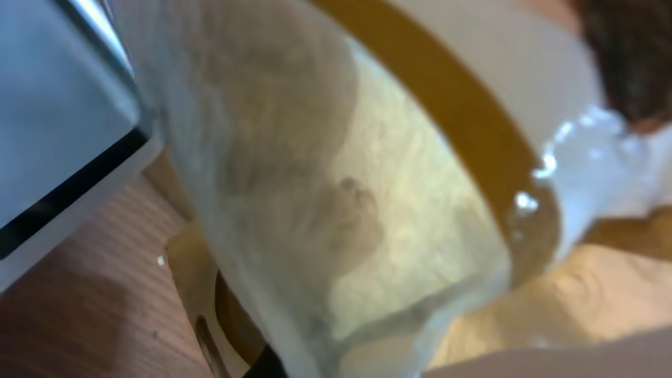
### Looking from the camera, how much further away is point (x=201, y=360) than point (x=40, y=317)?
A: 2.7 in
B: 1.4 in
A

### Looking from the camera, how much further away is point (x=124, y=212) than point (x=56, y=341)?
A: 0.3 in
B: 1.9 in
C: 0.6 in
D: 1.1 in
B

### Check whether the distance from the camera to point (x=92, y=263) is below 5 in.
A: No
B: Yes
A

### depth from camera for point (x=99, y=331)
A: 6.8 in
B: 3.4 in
A

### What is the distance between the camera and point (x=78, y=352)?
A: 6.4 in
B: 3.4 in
A

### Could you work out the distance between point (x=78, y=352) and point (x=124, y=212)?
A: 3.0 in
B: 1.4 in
A

